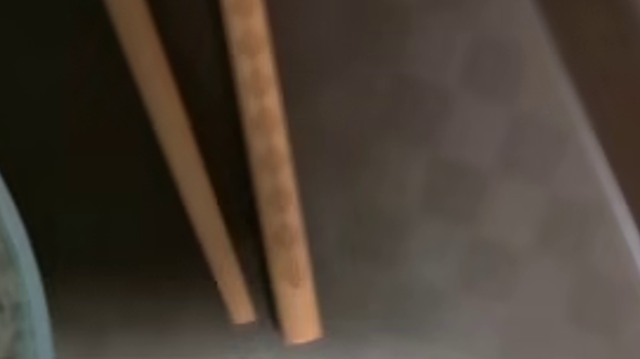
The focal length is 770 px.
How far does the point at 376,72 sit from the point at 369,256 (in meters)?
0.035

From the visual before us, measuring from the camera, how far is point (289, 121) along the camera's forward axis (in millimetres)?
146

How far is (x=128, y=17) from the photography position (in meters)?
0.138

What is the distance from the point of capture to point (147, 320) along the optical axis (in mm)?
142

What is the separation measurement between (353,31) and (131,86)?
4.2 centimetres

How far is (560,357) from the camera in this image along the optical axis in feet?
0.518

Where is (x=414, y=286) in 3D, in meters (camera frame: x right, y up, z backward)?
(0.018, -0.021, -0.152)

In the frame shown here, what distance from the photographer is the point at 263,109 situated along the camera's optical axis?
0.463 ft

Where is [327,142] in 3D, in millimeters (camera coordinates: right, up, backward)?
(1, 7, -148)

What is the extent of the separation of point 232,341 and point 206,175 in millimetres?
32

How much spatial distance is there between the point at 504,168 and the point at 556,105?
16mm

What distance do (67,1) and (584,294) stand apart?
11.4 centimetres

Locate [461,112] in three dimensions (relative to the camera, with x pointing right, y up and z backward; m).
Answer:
(0.026, 0.012, -0.152)

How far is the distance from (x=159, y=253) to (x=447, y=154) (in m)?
0.058

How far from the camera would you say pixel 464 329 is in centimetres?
15.4

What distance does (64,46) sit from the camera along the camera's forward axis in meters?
0.138

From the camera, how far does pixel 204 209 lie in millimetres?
142

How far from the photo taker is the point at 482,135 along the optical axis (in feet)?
0.503
